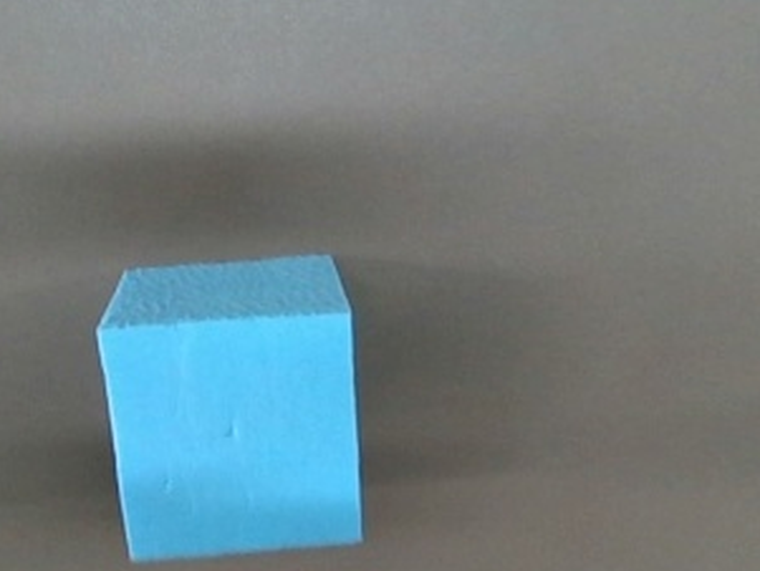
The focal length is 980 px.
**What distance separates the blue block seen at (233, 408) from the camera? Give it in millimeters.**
Around 238 mm

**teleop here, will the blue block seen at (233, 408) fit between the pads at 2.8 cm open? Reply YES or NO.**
NO

